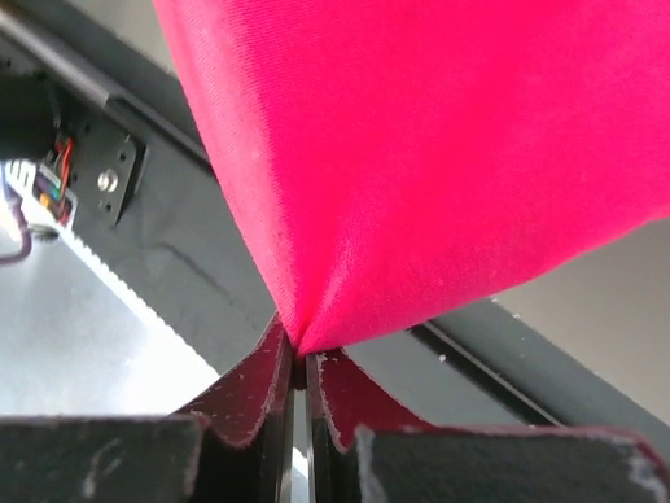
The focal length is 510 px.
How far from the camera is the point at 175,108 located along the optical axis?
32.2 cm

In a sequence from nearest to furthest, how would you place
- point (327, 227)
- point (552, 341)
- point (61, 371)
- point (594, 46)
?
point (327, 227) < point (594, 46) < point (552, 341) < point (61, 371)

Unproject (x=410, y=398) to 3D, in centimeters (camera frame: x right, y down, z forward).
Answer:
(4.0, 7.9, 27.5)

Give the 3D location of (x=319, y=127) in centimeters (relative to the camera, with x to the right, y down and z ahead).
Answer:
(-0.3, -2.7, 11.2)

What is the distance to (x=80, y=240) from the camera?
385mm

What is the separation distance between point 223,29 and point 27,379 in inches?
19.08

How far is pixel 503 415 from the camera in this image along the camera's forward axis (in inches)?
9.95

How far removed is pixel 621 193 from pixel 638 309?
0.081 metres

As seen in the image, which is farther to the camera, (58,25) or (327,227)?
(58,25)

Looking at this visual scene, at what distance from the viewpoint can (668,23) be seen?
168 millimetres

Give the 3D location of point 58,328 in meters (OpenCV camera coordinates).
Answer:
(-0.239, 0.067, 0.427)

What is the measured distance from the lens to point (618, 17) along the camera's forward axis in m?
0.168

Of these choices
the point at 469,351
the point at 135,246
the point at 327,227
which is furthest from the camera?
the point at 135,246

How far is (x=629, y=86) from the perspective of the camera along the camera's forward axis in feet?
0.551

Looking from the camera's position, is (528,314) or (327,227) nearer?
(327,227)

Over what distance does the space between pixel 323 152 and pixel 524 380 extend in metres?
0.188

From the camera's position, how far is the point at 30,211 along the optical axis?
0.416m

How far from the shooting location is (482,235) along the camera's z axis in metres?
0.132

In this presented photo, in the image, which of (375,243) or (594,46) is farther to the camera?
(594,46)

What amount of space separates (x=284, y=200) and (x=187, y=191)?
234 mm

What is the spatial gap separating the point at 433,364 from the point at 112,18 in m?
0.297

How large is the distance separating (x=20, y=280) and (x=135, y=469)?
496 mm

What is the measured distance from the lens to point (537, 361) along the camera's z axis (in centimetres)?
24.4
